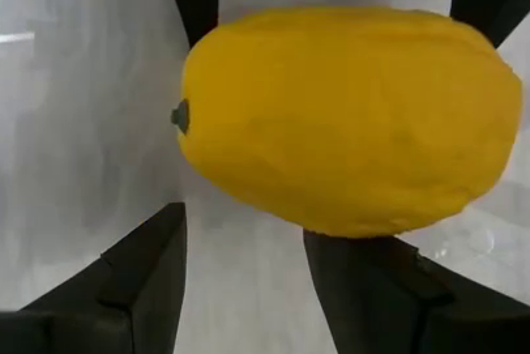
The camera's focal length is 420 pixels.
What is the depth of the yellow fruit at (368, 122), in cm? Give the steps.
Physical size ≈ 5.5 cm
Endpoints: (187, 122), (517, 122)
Apparent size = 517 − 187 = 330 px
Distance = focal length × physical size / apparent size = 420 × 5.5 / 330 = 7.0 cm
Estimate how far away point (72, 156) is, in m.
0.103
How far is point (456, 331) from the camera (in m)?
0.051
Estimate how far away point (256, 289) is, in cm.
12.5
